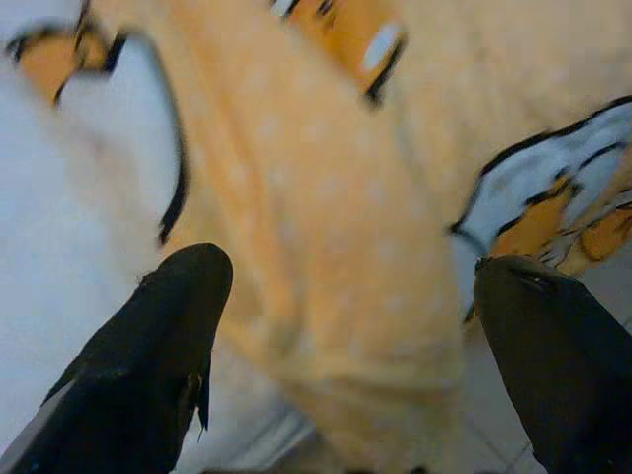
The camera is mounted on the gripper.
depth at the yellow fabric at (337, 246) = 20 centimeters
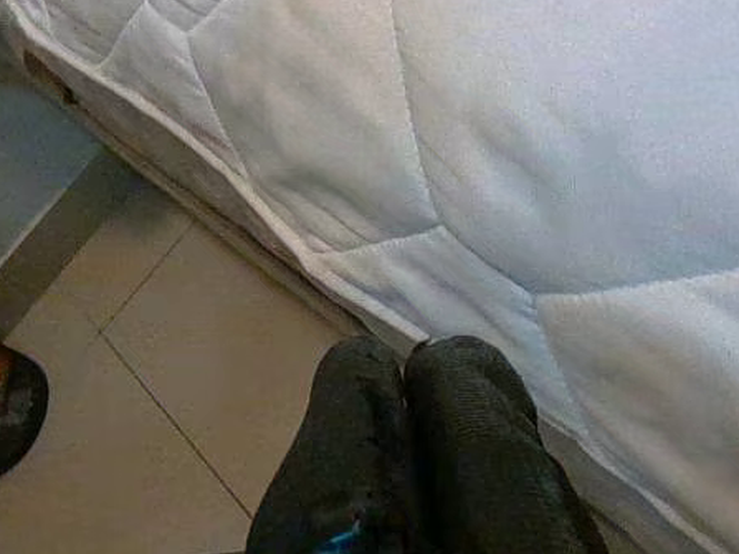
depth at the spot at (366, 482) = 6 centimeters
